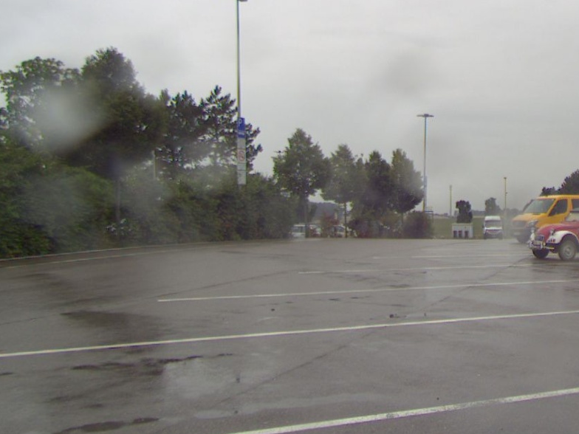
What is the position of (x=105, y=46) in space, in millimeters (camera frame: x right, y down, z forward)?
(-5884, -5385, 25307)

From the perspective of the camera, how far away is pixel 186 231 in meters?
28.2

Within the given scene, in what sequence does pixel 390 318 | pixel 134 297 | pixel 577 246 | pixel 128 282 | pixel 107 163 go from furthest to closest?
pixel 107 163 → pixel 577 246 → pixel 128 282 → pixel 134 297 → pixel 390 318

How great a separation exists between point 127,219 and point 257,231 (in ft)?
29.5

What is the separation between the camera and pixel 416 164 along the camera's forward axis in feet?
177

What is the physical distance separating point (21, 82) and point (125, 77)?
39.5 metres

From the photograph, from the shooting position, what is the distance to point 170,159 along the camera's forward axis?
193ft

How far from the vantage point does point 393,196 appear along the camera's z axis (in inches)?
2119

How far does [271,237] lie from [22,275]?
14466 mm

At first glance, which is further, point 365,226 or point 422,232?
point 422,232

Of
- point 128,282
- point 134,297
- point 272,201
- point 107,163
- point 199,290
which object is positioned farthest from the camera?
point 272,201

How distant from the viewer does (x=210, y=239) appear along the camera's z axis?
29.5m

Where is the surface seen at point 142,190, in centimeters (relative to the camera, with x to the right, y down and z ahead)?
(-502, -90, 2695)

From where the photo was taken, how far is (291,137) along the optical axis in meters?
38.4

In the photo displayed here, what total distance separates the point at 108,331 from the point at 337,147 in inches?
874

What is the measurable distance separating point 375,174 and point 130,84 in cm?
2606

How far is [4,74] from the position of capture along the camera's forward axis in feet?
208

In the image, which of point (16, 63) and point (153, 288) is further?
point (16, 63)

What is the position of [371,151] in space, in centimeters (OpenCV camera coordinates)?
(565, -430, 4937)

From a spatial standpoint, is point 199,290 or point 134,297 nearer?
point 134,297

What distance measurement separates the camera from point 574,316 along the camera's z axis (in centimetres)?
918

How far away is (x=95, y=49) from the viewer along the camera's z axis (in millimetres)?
25474

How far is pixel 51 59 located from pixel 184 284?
175ft
